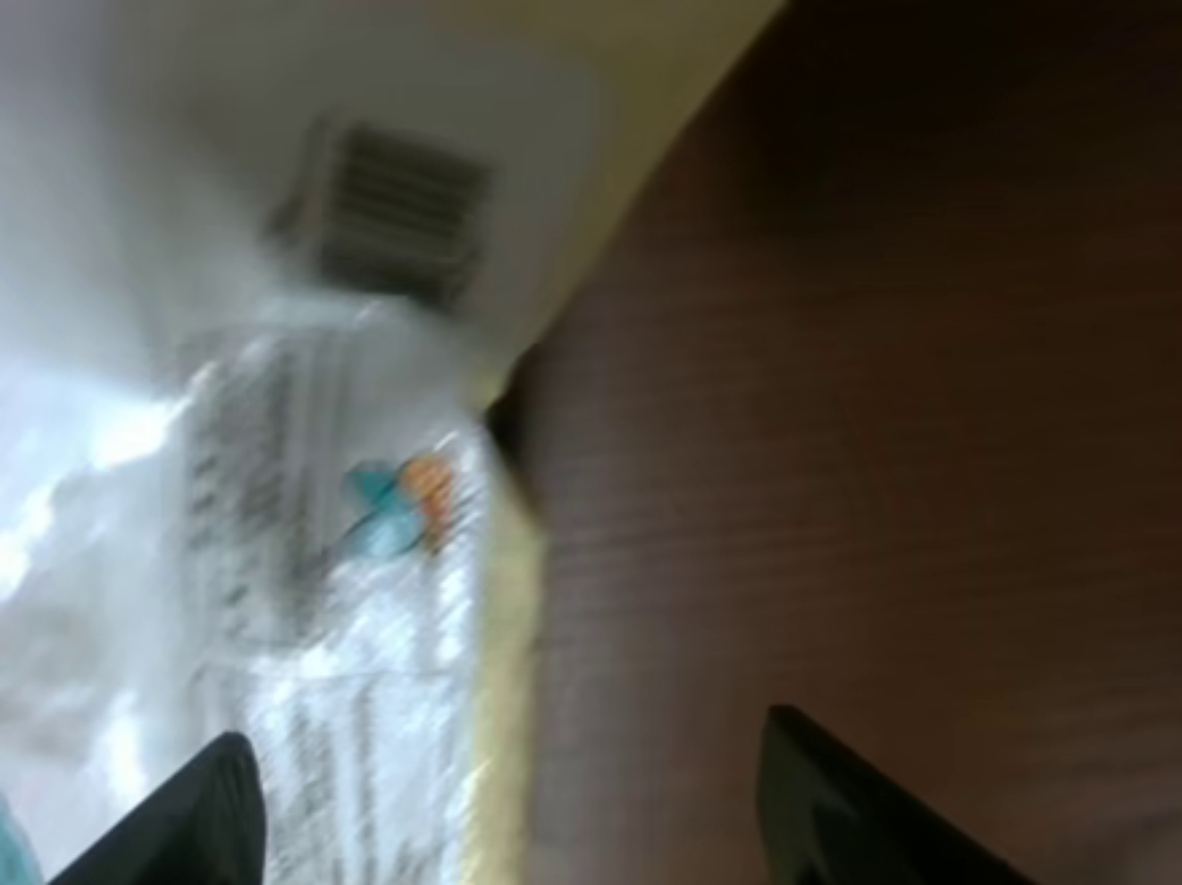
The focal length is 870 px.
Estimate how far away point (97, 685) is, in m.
0.141
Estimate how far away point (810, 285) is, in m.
0.138
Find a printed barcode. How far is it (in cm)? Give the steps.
Position in the image: (406, 191)
Endpoints: (327, 198), (475, 237)
Apparent size = √((475 − 327)² + (237 − 198)²) = 153 px
True size ≈ 2.2 cm
Distance = focal length × true size ÷ apparent size = 870 × 2.2 ÷ 153 = 12.5 cm
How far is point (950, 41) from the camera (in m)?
0.123
